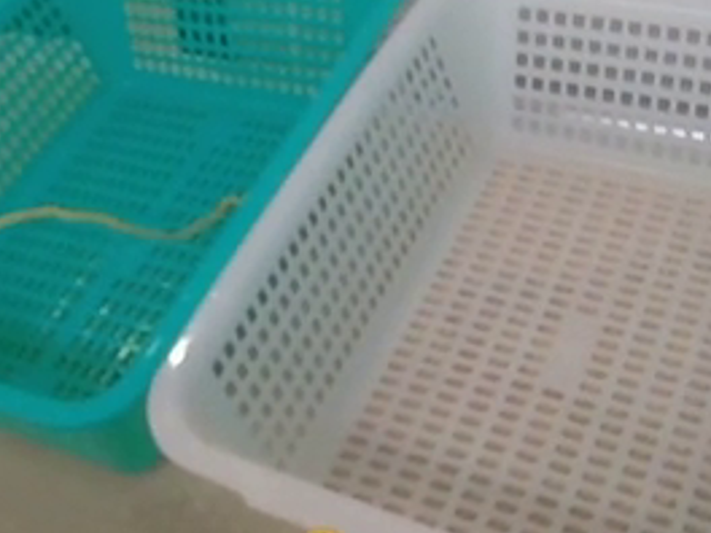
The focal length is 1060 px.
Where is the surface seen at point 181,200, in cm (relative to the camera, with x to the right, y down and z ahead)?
(-10.9, -4.2, 65.9)

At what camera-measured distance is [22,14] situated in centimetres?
67.5

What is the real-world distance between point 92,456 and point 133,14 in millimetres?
336

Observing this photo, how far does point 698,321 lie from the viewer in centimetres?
54.1

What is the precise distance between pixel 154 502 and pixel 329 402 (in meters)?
0.10

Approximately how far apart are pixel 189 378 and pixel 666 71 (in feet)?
1.05

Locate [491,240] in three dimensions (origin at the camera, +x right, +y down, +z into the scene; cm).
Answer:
(7.6, -1.5, 59.8)

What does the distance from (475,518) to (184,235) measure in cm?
25.0

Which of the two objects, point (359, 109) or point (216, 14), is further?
point (216, 14)

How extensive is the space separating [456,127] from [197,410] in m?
0.26

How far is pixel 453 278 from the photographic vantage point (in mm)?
583

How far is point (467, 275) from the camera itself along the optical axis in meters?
0.58

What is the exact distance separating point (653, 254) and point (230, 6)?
31.0 cm

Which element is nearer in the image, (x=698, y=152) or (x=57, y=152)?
(x=698, y=152)

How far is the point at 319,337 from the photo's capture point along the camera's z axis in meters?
0.52

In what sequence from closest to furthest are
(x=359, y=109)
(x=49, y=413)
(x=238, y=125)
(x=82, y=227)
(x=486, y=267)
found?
(x=49, y=413) < (x=359, y=109) < (x=486, y=267) < (x=82, y=227) < (x=238, y=125)

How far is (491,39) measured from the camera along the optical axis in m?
0.61

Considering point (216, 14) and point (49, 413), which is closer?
point (49, 413)

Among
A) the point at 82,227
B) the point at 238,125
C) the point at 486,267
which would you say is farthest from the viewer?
the point at 238,125

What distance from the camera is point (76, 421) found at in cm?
43.0

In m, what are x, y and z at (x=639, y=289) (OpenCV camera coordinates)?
(0.148, 0.012, 0.560)

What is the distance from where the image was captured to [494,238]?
0.60m

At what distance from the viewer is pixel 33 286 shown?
0.62 m
